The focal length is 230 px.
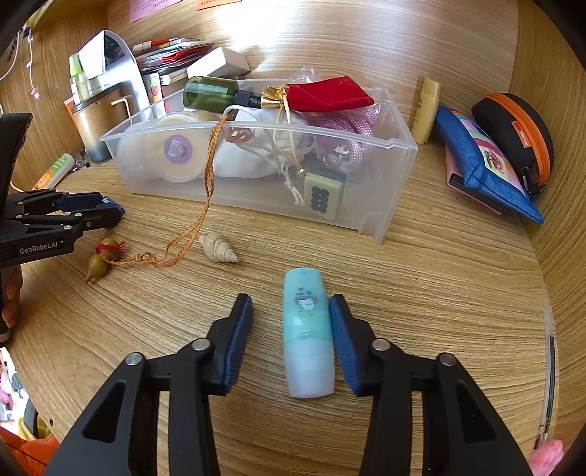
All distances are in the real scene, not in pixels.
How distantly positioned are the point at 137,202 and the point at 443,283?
10.88 inches

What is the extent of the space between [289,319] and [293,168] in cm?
8.7

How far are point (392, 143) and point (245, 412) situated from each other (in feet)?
0.505

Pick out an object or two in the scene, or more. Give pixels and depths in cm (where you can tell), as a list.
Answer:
- clear plastic bin (396,146)
- seashell (218,249): 13.9 cm
- green bottle (211,91): 19.4 cm
- pale blue tube (307,333): 10.0 cm
- gourd charm (101,258): 13.0 cm

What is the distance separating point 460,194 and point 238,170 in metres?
0.236

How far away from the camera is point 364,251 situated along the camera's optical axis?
154mm

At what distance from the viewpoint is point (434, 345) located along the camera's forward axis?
0.354ft

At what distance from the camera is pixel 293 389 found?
0.089m

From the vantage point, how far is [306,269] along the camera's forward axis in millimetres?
131

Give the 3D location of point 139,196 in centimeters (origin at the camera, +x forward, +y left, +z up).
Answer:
(19.8, 15.9, 4.4)

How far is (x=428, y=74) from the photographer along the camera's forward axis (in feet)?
0.767

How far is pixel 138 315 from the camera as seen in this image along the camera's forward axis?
11.8cm

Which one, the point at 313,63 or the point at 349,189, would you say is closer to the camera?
the point at 349,189

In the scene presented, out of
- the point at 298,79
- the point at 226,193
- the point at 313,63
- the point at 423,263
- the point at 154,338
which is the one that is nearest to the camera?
the point at 154,338

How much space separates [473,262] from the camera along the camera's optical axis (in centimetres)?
14.8

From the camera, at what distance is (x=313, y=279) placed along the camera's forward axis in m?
0.126

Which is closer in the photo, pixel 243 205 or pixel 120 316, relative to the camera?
pixel 120 316

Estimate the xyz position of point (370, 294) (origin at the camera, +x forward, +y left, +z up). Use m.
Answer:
(0.133, -0.048, -0.034)
